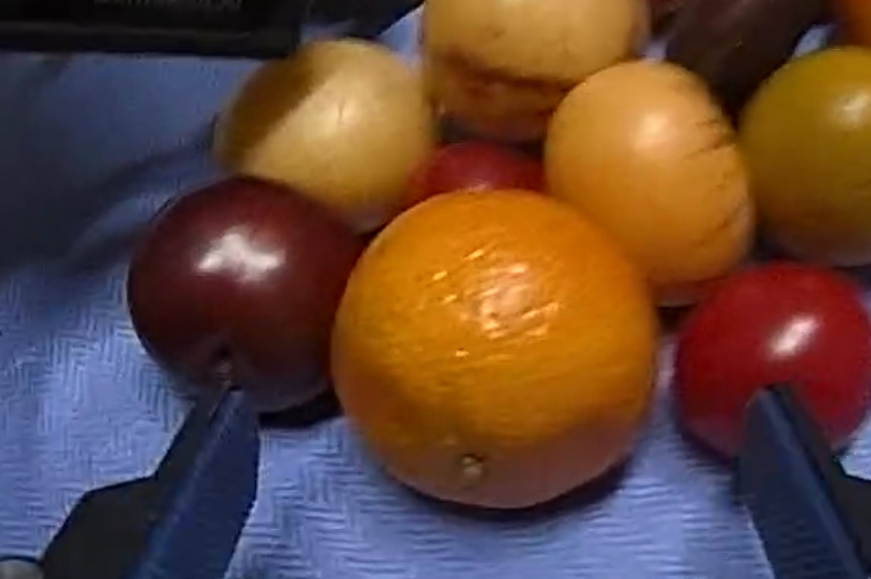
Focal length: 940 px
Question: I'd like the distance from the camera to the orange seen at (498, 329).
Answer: 4.7 inches

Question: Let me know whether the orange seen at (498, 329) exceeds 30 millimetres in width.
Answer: Yes

